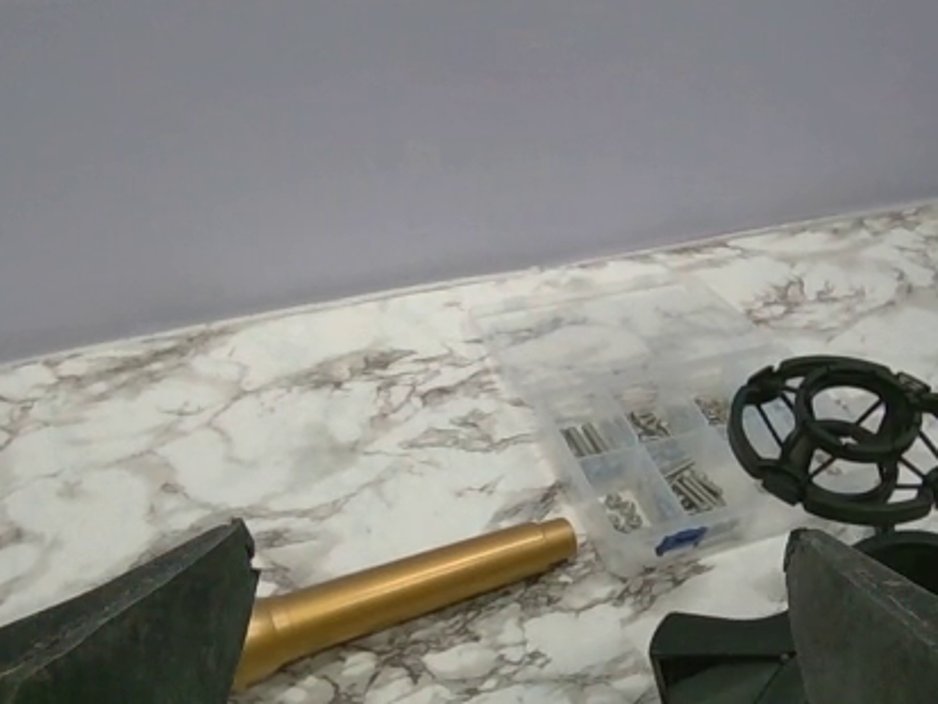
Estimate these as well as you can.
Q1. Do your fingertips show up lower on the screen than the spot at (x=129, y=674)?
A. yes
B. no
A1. B

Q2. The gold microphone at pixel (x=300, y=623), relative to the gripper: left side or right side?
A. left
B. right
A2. A

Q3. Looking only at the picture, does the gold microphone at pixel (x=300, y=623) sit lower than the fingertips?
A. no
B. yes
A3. B

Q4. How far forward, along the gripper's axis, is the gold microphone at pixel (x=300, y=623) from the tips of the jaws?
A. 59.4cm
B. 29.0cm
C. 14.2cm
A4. C

